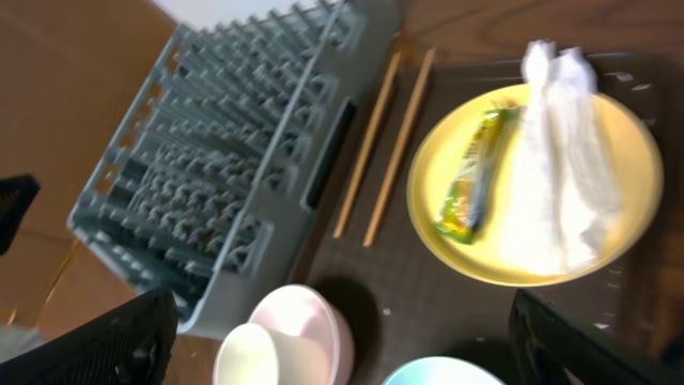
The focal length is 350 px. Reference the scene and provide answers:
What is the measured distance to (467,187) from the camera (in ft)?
1.016

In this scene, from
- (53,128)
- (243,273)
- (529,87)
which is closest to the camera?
(529,87)

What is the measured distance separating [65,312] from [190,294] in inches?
18.83

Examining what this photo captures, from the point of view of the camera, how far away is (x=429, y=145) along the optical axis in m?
0.350

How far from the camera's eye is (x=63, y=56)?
2.404 feet

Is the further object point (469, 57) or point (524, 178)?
point (469, 57)

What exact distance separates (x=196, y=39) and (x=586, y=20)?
2.160 feet

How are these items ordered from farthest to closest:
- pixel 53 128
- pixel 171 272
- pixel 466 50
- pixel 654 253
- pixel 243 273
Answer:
1. pixel 53 128
2. pixel 171 272
3. pixel 466 50
4. pixel 243 273
5. pixel 654 253

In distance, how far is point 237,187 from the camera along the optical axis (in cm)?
51.1

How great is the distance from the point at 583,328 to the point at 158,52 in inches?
39.72

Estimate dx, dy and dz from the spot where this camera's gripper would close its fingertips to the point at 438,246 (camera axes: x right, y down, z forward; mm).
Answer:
(90, 15, 216)

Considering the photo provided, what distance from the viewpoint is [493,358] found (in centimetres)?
26.3

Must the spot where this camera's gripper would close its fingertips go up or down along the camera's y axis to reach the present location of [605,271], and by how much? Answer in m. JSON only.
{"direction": "down", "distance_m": 0.022}

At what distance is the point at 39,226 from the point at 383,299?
0.824 metres

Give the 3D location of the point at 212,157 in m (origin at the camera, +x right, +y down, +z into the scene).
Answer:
(-0.216, -0.057, 0.590)

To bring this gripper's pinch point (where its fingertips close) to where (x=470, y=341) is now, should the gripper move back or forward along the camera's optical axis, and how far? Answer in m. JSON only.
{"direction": "forward", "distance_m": 0.182}

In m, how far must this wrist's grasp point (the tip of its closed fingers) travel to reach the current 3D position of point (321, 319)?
0.262

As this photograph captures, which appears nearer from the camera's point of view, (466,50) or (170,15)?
(466,50)

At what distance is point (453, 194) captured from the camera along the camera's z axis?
1.040ft

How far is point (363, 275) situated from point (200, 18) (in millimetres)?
718

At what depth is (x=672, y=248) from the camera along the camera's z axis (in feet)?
0.756

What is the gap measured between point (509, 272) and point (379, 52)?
31.7 cm

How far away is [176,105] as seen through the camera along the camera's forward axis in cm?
70.1

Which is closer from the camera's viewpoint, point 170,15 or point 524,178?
point 524,178

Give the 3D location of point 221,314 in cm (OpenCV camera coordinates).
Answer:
(-11.9, 12.5, 35.0)

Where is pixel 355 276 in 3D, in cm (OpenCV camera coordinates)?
(1.7, 8.8, 36.0)

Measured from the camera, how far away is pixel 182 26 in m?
0.712
